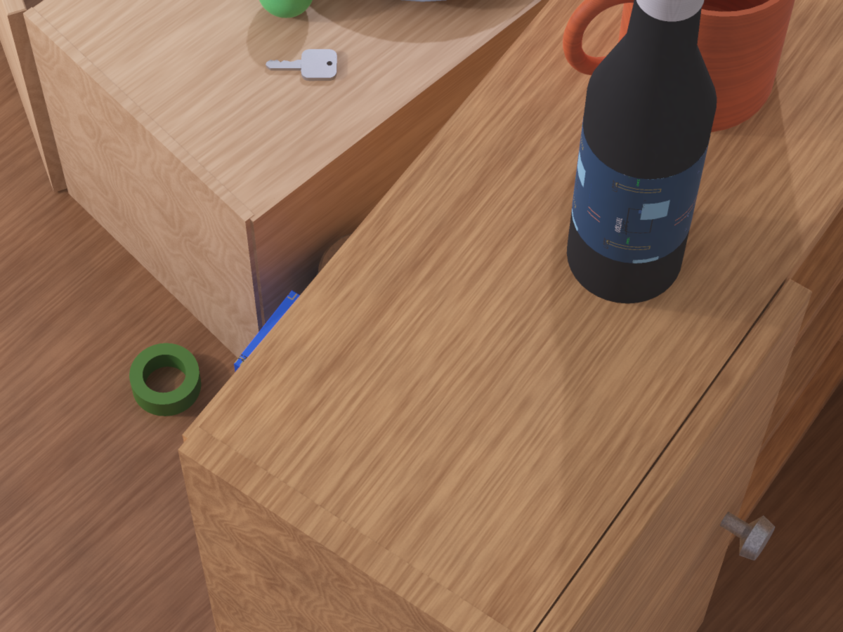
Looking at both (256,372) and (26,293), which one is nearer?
(256,372)

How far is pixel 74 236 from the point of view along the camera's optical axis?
163.9 cm

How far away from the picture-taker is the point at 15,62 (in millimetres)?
1582

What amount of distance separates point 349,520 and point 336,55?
0.509 metres

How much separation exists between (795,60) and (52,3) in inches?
22.06

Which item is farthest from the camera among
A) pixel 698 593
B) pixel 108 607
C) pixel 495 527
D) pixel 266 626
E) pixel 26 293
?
pixel 26 293

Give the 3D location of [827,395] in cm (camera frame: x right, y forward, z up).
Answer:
(29.9, 155.7, -5.8)

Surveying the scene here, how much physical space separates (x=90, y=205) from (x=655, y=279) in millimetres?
683

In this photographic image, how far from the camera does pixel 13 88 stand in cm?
170.8

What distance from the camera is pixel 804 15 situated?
117.0 cm

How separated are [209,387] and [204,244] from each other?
0.475ft

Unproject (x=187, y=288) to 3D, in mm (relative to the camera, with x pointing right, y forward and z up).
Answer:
(-174, 1571, 21)

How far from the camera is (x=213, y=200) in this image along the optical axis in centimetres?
139.9

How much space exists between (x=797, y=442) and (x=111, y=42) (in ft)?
1.872

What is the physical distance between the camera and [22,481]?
5.035 feet

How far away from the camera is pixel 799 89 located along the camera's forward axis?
1145 mm

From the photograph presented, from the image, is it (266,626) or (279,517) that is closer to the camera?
(279,517)

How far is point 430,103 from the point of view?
145.2 centimetres

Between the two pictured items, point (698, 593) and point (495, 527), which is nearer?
point (495, 527)

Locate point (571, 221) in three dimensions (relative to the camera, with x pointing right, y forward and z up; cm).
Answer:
(7.5, 106.3, 4.7)

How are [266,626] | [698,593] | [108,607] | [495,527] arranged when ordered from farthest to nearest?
[108,607] → [698,593] → [266,626] → [495,527]

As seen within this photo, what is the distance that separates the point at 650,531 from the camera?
103.7cm

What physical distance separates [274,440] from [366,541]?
0.232 feet
